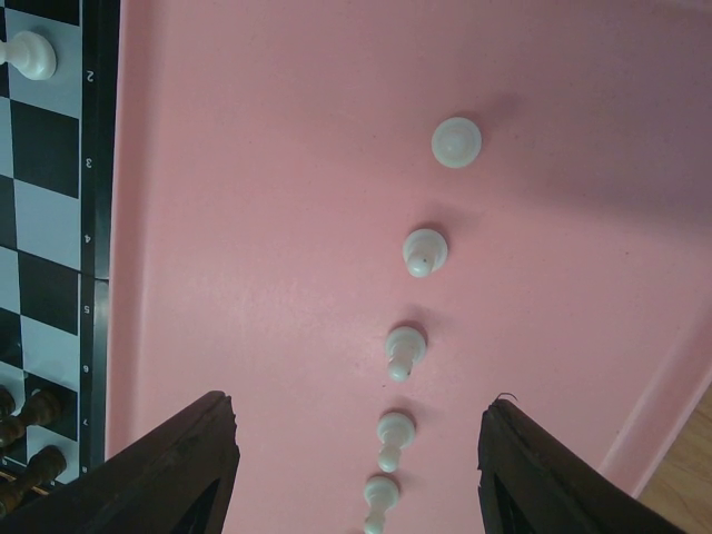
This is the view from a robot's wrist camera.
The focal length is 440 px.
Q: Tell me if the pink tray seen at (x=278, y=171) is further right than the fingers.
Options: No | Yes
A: No
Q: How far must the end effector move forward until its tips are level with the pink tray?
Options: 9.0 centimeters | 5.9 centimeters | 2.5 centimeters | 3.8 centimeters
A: 9.0 centimeters
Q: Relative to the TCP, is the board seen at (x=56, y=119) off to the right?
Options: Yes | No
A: No
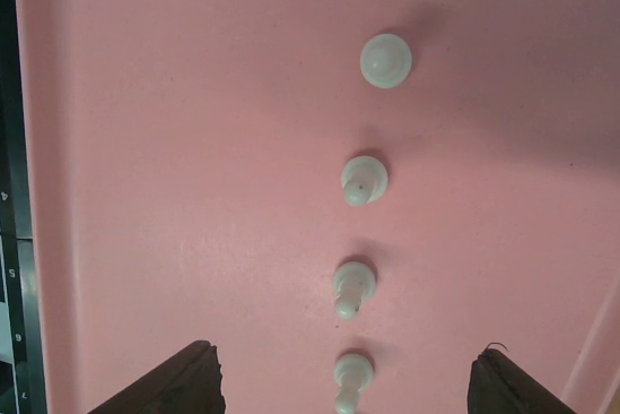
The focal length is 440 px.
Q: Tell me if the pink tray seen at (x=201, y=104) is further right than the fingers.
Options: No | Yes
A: No
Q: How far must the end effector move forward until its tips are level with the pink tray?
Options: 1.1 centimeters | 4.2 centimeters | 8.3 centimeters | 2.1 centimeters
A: 8.3 centimeters
